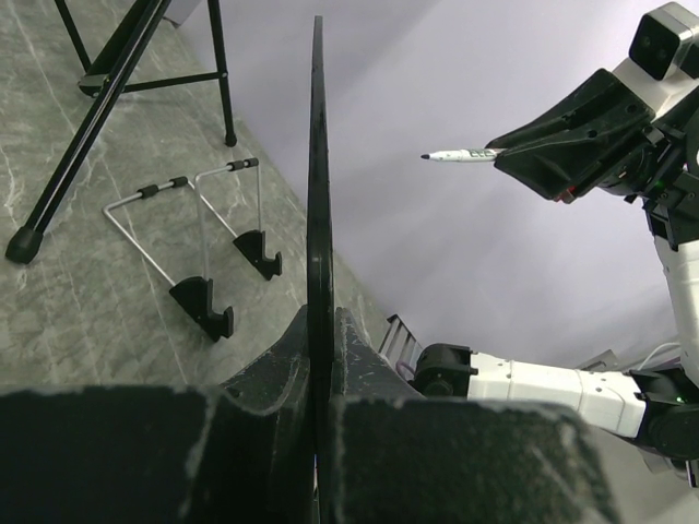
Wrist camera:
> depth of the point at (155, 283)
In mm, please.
I'd say 418 millimeters.
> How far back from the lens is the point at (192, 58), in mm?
Roughly 782 millimeters.
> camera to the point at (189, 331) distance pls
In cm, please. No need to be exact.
Looks like 42 centimeters.
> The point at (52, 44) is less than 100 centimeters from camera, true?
yes
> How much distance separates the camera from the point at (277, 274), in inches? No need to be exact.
Approximately 23 inches.
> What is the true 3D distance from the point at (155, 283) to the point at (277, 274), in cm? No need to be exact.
It comes to 19 centimeters.
